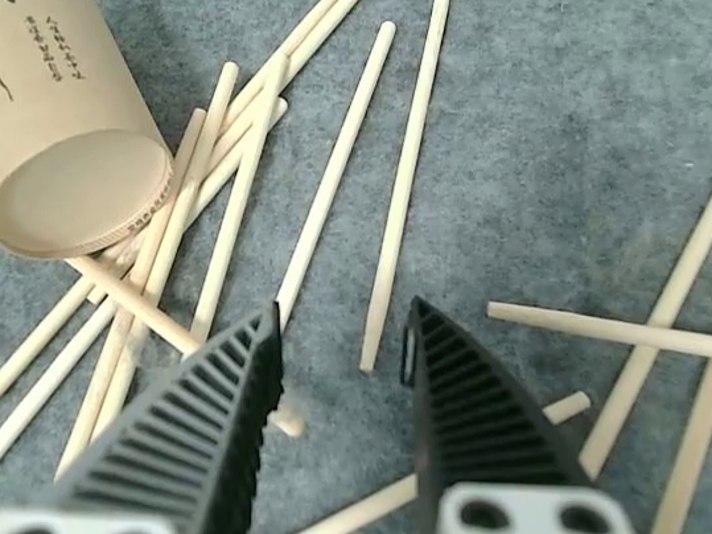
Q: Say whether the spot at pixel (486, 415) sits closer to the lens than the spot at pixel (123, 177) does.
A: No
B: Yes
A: B
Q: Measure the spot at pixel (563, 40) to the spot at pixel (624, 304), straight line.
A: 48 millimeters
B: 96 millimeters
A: B
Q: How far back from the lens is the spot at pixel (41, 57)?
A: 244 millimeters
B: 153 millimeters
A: B
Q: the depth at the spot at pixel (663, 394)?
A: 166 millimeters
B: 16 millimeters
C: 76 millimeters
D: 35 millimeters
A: A
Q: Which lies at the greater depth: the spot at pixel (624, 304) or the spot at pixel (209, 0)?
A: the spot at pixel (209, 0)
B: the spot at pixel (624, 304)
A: A
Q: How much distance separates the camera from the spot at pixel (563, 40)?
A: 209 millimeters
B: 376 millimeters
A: A
